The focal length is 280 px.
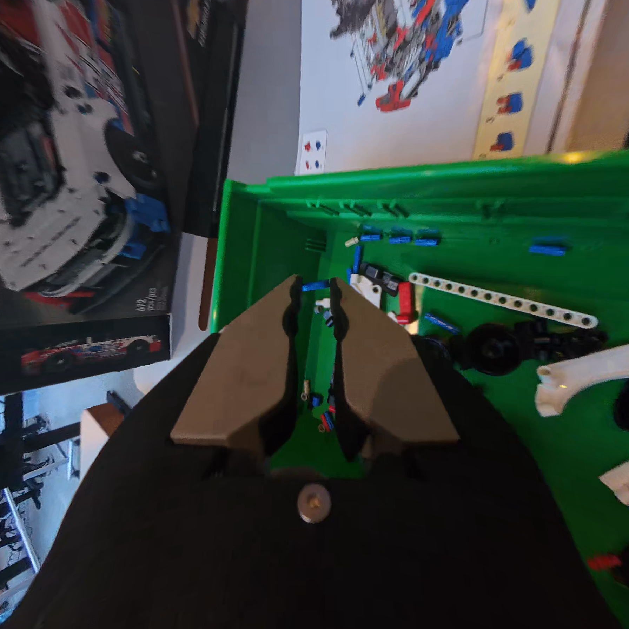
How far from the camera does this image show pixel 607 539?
0.165 m

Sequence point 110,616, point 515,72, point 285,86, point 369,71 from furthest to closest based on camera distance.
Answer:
point 285,86 > point 369,71 > point 515,72 > point 110,616

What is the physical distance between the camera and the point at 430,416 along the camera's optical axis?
6.9 cm

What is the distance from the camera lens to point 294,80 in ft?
0.849

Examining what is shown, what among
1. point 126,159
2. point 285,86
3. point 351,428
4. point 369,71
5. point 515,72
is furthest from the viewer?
point 126,159

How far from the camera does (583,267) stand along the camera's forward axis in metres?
0.158

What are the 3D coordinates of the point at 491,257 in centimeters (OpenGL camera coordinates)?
(11.6, 3.8, -18.2)

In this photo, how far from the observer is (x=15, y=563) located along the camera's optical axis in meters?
2.851

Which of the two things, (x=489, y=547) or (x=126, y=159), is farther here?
(x=126, y=159)

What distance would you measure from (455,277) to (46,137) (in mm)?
366

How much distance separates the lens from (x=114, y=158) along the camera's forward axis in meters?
0.292

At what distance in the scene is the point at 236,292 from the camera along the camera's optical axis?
194 millimetres

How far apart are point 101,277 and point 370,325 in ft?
1.142

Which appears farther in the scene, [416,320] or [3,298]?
[3,298]

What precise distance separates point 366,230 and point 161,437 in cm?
19.5

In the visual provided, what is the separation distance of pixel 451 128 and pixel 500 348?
142 mm

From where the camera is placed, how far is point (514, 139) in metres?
0.159

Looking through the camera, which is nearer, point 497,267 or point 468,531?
point 468,531

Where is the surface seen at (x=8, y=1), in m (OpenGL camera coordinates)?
(-0.230, 0.236, -0.207)

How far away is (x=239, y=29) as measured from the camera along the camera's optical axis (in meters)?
0.294

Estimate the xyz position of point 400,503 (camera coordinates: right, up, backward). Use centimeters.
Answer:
(1.5, -3.3, -5.1)

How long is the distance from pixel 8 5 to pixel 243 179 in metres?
0.200
